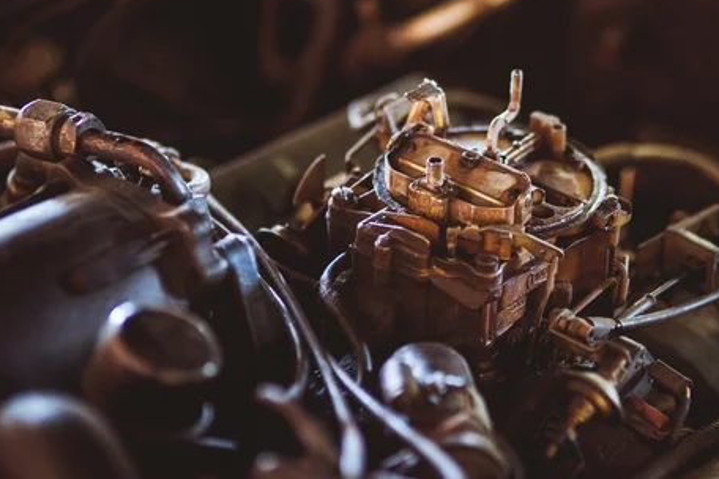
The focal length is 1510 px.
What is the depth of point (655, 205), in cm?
101.6
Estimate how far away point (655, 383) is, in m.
0.784
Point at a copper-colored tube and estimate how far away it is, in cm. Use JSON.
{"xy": [137, 159], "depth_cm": 71.7}
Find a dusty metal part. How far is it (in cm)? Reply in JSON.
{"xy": [475, 230], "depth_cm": 72.3}
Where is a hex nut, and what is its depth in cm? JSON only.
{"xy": [40, 128], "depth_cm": 73.2}
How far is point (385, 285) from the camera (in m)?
0.742
